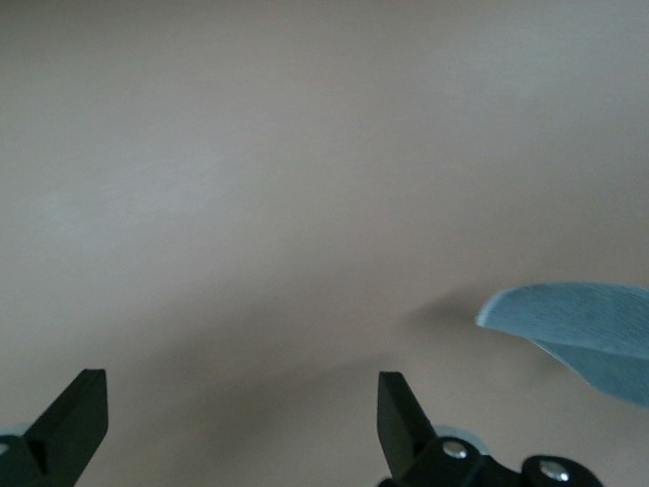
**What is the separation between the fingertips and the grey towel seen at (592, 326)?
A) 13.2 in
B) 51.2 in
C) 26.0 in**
A

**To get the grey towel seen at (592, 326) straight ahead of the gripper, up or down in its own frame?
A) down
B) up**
A

